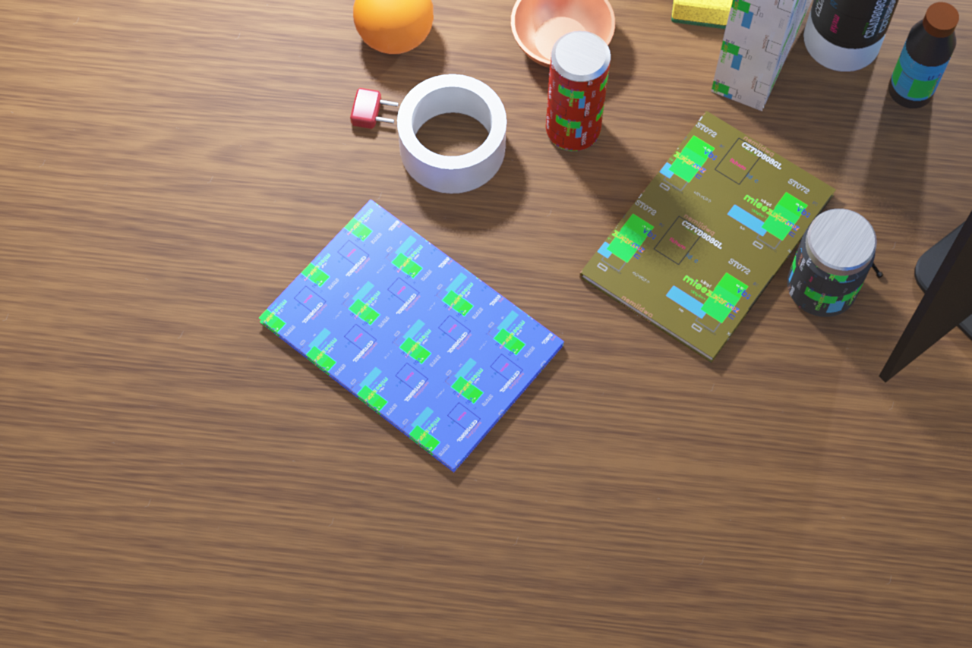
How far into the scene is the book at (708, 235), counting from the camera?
163 cm
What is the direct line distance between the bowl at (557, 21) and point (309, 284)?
37 cm
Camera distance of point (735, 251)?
162 cm
